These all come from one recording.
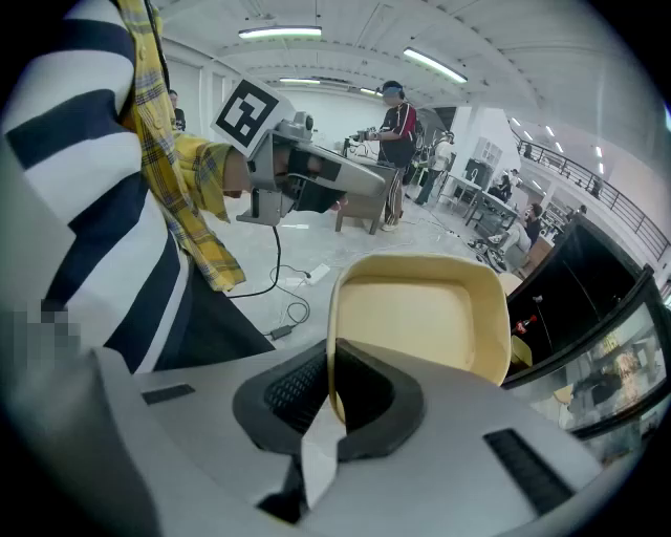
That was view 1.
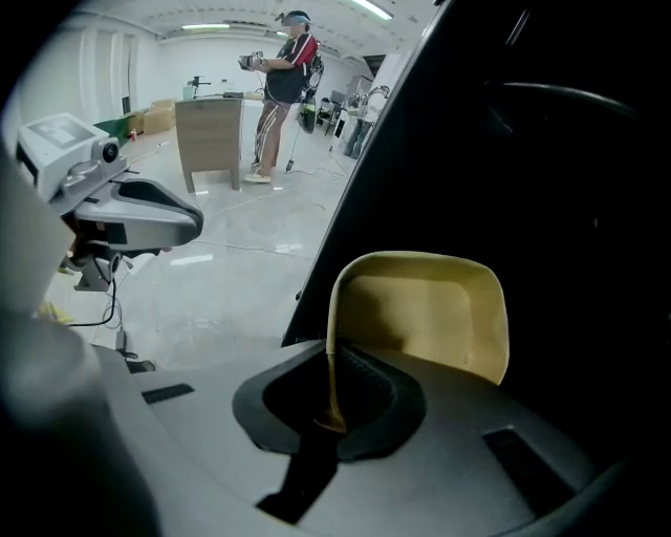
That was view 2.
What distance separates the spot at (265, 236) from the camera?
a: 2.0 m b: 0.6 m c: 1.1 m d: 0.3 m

c

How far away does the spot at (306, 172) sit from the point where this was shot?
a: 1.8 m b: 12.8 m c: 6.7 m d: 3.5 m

a

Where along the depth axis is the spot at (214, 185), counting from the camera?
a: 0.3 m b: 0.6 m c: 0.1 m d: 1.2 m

d

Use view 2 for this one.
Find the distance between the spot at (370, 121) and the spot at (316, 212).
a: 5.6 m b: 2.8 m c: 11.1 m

b

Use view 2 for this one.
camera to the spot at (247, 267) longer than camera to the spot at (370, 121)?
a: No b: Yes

a

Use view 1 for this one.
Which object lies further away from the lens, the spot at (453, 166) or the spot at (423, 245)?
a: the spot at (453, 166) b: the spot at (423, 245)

a

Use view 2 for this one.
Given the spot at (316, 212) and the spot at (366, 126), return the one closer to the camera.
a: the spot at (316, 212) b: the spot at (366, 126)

a

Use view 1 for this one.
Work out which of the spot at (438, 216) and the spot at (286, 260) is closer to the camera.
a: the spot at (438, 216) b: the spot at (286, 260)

b

